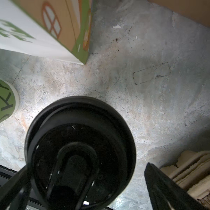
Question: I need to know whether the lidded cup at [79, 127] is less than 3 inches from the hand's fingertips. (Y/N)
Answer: Y

